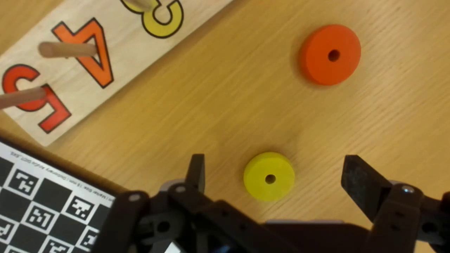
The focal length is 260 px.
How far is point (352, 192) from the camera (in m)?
0.147
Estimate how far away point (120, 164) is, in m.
0.183
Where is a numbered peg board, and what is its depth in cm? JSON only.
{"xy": [119, 52], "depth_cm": 14.9}
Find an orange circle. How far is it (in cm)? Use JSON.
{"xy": [330, 55], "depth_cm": 16.4}
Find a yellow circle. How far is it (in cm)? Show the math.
Position in the image: (269, 190)
Opposite edges: (244, 186), (292, 168)
Apparent size = √((292 - 244)² + (186 - 168)²) = 51 px
True size ≈ 3.6 cm
Distance from the camera = focal length × true size / apparent size = 260 × 3.6 / 51 = 18.4 cm
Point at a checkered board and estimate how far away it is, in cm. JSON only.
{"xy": [35, 211], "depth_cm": 17.9}
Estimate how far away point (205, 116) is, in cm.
17.6
